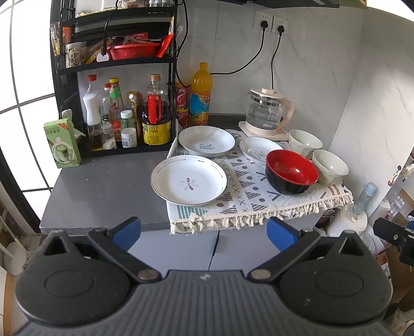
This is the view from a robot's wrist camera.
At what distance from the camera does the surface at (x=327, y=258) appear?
6.1 cm

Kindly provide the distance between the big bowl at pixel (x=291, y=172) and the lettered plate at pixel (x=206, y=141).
32.7 cm

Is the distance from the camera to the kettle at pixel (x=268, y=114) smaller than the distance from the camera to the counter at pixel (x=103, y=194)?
no

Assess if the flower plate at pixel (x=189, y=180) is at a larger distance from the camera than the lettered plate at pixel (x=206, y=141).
no

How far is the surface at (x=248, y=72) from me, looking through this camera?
74.8 cm

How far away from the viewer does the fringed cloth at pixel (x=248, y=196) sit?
50.6 cm

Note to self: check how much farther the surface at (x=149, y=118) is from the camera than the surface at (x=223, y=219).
12.9 cm

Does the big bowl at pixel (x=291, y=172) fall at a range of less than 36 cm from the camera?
no

